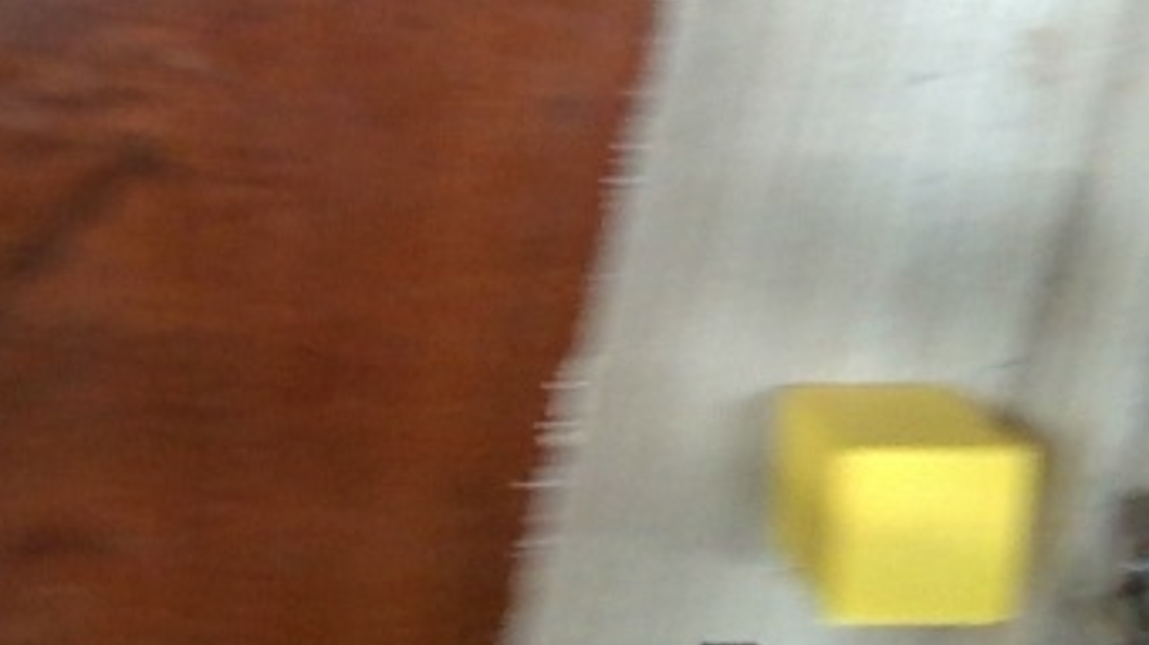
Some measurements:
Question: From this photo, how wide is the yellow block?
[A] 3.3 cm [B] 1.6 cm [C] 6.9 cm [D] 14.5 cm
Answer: C

